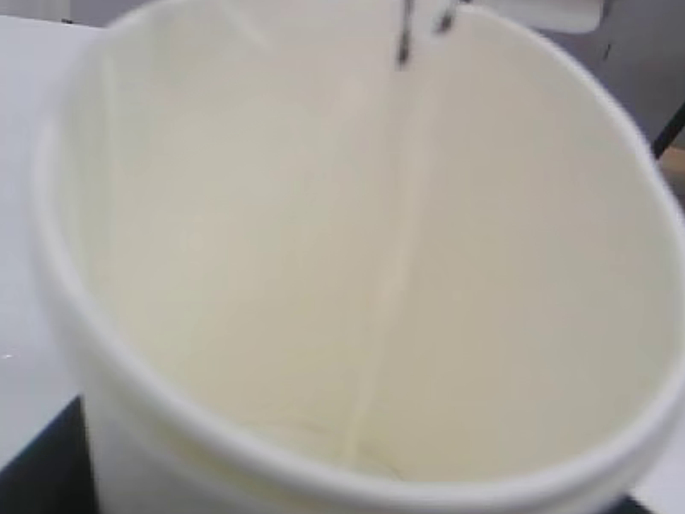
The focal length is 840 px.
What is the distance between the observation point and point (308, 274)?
0.129m

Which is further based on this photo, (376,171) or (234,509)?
(376,171)

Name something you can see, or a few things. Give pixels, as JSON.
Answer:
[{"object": "water", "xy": [393, 245]}]

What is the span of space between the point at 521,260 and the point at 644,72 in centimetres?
193.1

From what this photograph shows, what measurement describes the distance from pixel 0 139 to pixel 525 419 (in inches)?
15.22

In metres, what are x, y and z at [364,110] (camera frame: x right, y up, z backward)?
(0.003, 0.020, -0.115)

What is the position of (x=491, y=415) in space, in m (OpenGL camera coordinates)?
(0.019, -0.020, -0.110)

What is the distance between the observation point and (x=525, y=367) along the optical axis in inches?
4.23

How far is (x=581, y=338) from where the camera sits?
9.7 cm

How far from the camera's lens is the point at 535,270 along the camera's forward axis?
0.347 feet

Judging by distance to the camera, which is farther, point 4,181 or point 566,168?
point 4,181

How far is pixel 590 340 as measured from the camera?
9.6 cm

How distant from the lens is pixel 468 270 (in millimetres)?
117

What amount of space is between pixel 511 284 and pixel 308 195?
31mm

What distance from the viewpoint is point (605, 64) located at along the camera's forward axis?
1.869 meters

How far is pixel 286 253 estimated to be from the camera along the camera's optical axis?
12.6 cm

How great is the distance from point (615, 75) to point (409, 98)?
1.905 metres
